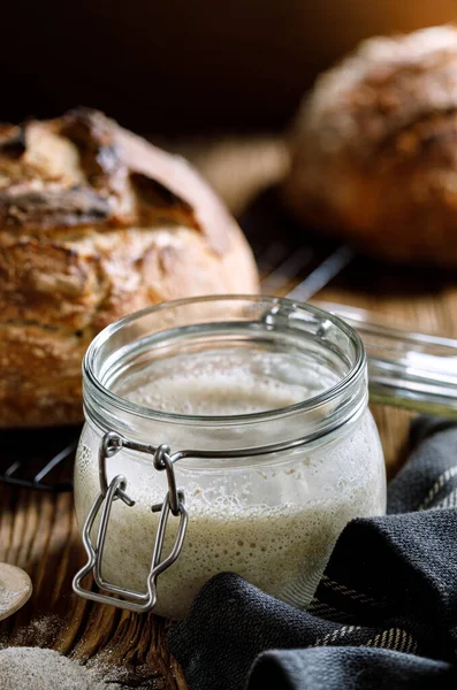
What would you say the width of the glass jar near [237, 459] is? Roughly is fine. 11 cm
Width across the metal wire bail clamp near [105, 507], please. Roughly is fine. 3 cm
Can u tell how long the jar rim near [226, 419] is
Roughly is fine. 10 cm
